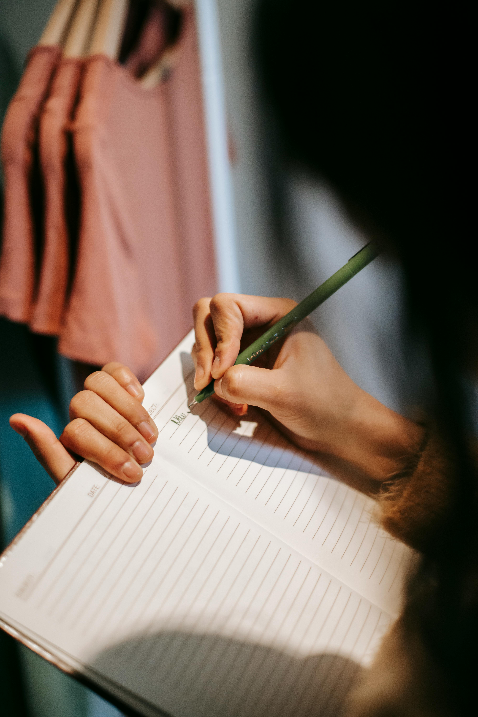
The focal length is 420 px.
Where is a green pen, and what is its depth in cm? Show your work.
Location: (301, 311)
Edge pixels: (189, 407), (378, 245)
Apparent size = sqrt((378 - 189)^2 + (407 - 245)^2) = 249 px
Physical size ≈ 13.0 cm
Distance = focal length * physical size / apparent size = 420 * 13.0 / 249 = 21.9 cm
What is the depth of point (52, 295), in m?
0.301
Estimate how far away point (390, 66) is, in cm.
12.2
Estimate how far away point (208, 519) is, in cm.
19.9
